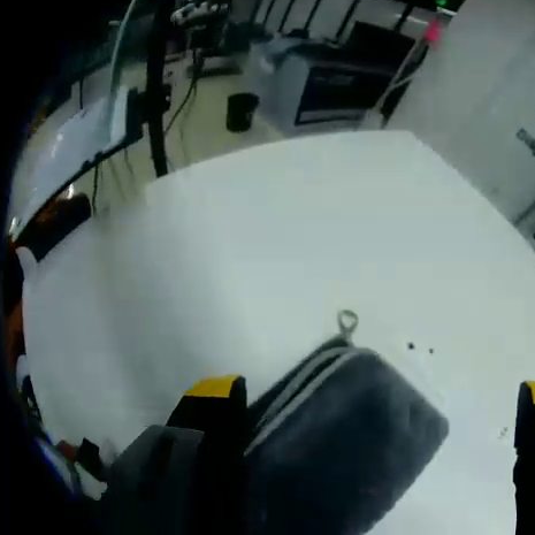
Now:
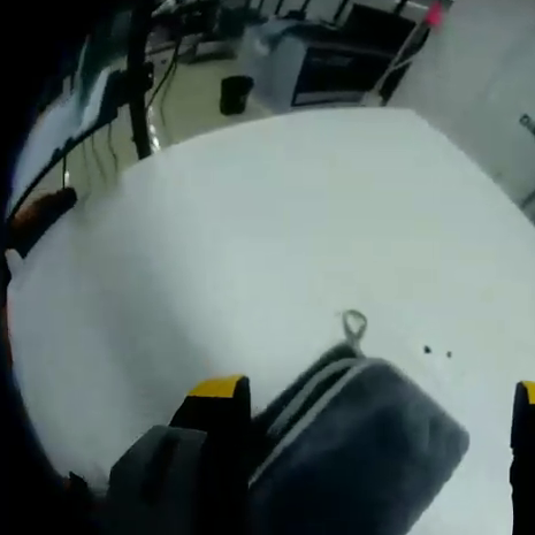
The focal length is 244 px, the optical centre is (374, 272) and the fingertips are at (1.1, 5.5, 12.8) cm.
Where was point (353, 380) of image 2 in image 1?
[341, 366]
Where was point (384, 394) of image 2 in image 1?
[368, 380]
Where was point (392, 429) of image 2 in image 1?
[377, 416]
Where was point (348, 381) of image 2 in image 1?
[336, 367]
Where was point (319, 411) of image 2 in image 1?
[308, 394]
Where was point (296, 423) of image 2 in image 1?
[287, 406]
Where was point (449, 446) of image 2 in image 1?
[429, 432]
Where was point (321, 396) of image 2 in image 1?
[311, 381]
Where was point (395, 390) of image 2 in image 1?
[378, 377]
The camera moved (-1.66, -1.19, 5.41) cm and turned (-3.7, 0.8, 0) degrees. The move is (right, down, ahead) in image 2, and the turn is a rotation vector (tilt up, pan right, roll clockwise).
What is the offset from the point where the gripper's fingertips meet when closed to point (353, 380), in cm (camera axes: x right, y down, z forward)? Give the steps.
Match in image 1: (341, 366)
Lens distortion: too large to triangulate
Depth ≈ 18.7 cm
Right of the camera ≈ -1.7 cm
Down from the camera ≈ 8.9 cm
From the fingertips = (right, down, depth) - fingertips = (-1.7, 8.9, 18.7) - (1.1, 5.5, 12.8) = (-2.8, 3.4, 5.9) cm
Would closing now pinch that exact spot? no
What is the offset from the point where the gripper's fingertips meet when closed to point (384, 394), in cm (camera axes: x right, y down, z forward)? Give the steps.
Match in image 1: (368, 380)
Lens distortion: too large to triangulate
Depth ≈ 19.2 cm
Right of the camera ≈ 0.9 cm
Down from the camera ≈ 10.5 cm
From the fingertips = (right, down, depth) - fingertips = (0.9, 10.5, 19.2) - (1.1, 5.5, 12.8) = (-0.2, 5.0, 6.4) cm
Would closing now pinch that exact spot? no
